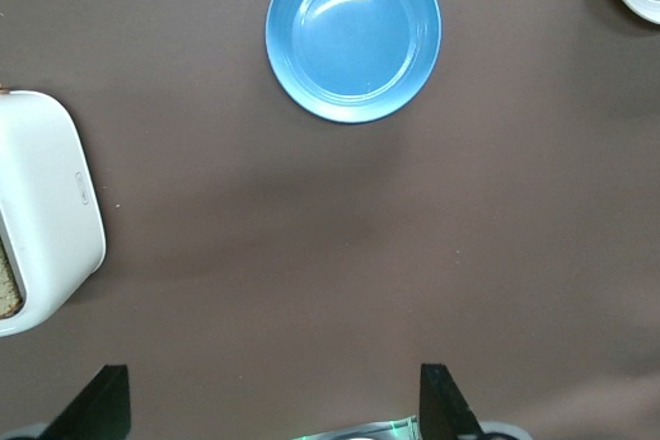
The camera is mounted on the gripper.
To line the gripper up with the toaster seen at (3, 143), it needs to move 26.1 centimeters left.
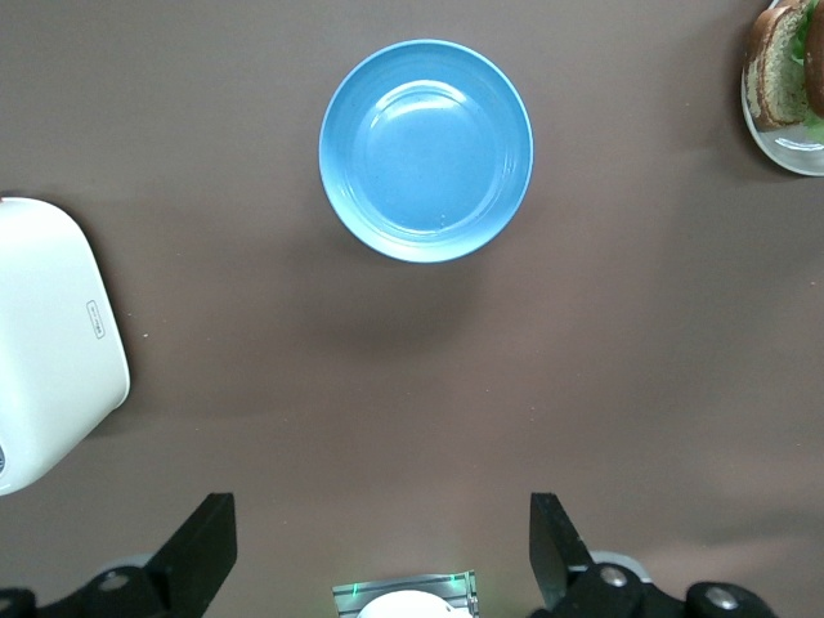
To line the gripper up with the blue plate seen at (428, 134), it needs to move 2.0 centimeters right.
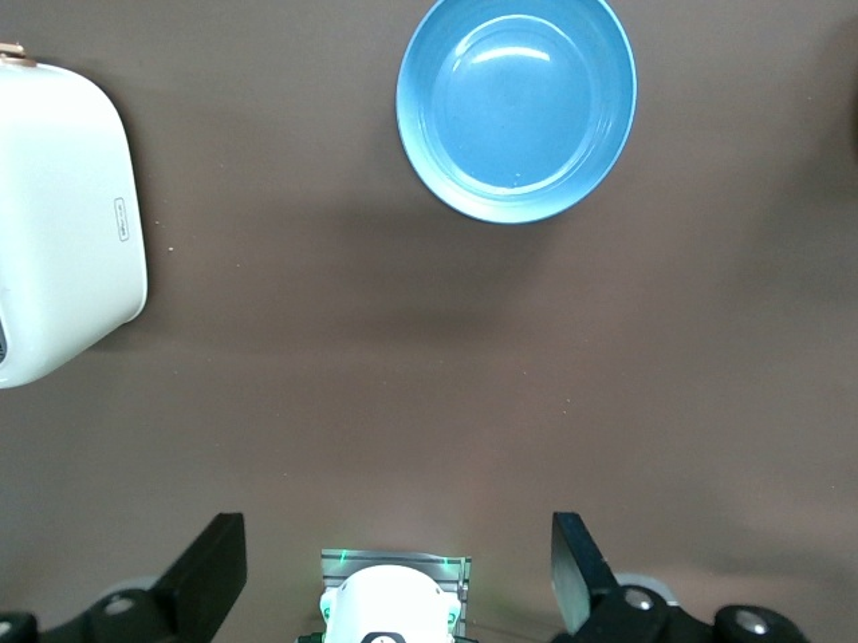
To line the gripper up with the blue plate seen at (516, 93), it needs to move 8.1 centimeters right.
